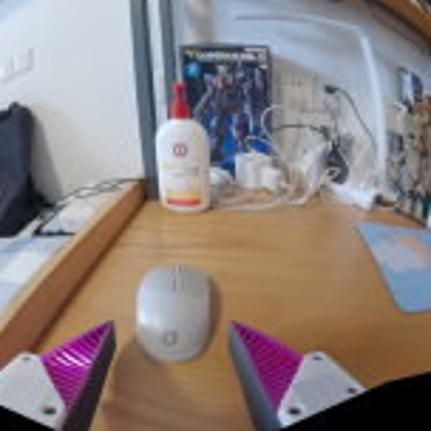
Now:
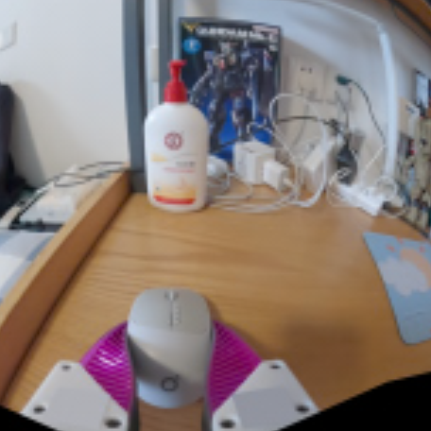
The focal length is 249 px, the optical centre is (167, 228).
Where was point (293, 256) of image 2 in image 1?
[288, 242]
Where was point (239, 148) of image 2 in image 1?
[239, 159]
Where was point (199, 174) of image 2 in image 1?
[203, 178]
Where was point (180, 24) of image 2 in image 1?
[181, 51]
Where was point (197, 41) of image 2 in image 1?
[197, 65]
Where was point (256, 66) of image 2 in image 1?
[249, 84]
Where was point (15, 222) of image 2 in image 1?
[37, 232]
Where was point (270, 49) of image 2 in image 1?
[261, 68]
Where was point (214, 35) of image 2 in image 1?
[211, 59]
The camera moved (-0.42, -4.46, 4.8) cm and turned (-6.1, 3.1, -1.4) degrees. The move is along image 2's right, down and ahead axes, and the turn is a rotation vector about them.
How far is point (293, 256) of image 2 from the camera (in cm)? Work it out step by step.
In image 1: (288, 242)
Lens distortion: too large to triangulate
Estimated depth ≈ 27.3 cm
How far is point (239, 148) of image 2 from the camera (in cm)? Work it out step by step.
In image 1: (239, 159)
Lens distortion: too large to triangulate
Estimated depth ≈ 41.3 cm
